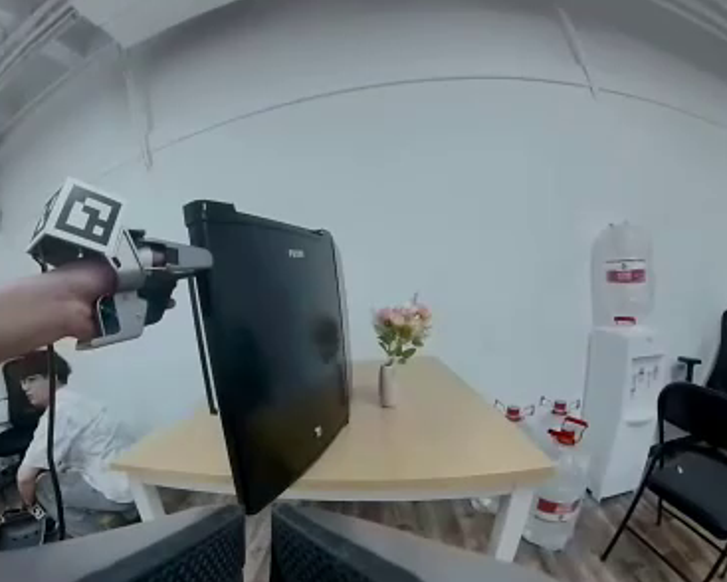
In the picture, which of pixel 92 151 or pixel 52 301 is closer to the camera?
pixel 52 301

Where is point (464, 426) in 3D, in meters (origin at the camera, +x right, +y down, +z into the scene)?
(0.260, 0.313, 0.702)

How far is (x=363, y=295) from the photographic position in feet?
4.91

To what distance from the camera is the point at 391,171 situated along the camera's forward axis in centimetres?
152.9

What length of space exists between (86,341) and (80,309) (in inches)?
1.37

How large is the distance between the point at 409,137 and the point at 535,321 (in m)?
1.08

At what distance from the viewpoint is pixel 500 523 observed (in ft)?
1.78

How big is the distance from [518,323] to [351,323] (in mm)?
823

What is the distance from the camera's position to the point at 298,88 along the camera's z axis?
60.39 inches

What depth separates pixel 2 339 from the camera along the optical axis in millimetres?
122

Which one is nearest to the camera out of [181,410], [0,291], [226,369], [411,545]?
[411,545]

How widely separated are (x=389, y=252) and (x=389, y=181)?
13.82 inches

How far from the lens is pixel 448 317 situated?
150.3cm

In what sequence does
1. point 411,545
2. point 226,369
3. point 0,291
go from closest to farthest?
point 411,545 → point 0,291 → point 226,369

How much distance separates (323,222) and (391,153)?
484 millimetres

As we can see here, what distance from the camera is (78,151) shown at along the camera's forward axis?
144.5 centimetres

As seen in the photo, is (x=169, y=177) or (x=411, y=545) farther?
(x=169, y=177)

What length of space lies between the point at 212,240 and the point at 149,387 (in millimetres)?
1656

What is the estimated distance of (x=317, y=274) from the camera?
2.100ft

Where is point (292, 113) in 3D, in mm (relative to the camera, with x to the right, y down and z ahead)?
(-319, -957, 1525)

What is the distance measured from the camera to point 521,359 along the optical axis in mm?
1502

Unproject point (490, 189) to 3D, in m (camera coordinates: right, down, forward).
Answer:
(0.635, -0.506, 1.546)

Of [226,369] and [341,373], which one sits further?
[341,373]
